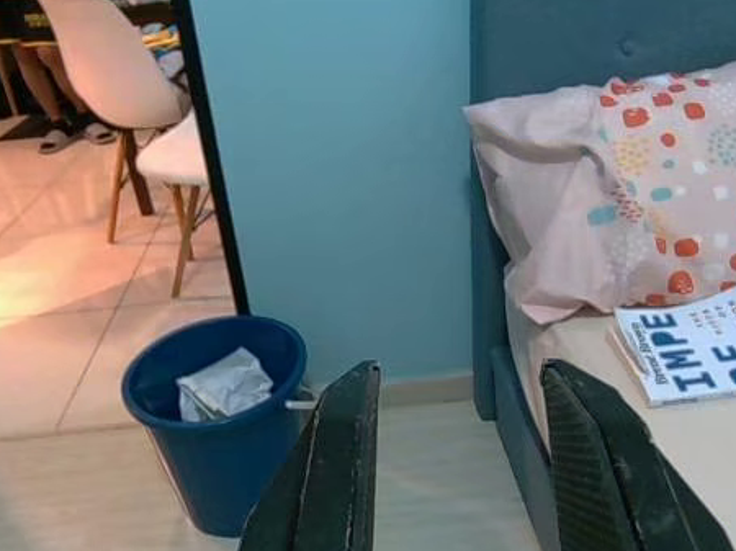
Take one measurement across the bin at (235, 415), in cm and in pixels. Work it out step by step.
Actual size ~ 24.1 cm
Endpoints: (162, 457), (299, 380)
Size in pixels = sqrt((299 - 162)**2 + (457 - 380)**2) = 157 px
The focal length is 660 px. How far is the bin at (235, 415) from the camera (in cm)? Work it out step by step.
Depth = focal length * actual size / size in pixels = 660 * 24.1 / 157 = 101.3 cm
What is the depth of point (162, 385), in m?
1.111
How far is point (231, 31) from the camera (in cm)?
97.5
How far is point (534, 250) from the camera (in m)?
0.878
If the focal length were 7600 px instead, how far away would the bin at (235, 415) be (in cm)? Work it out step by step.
Depth = focal length * actual size / size in pixels = 7600 * 24.1 / 157 = 1166.6 cm
